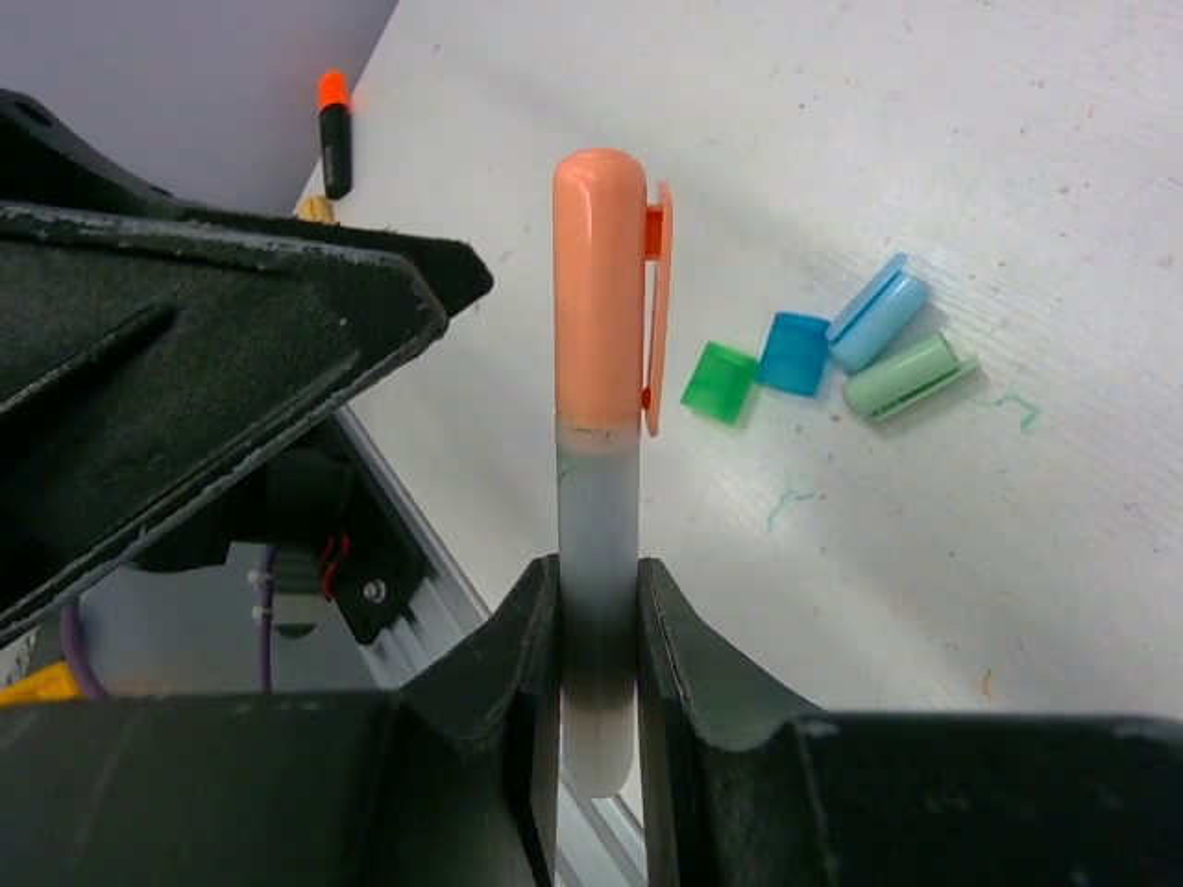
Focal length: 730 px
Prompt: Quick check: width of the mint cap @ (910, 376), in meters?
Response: 0.018 metres

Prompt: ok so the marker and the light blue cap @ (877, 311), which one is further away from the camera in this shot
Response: the light blue cap

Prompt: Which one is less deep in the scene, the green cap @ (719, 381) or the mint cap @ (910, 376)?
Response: the mint cap

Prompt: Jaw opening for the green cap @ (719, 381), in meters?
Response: 0.026 metres

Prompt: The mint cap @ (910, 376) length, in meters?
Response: 0.039 metres

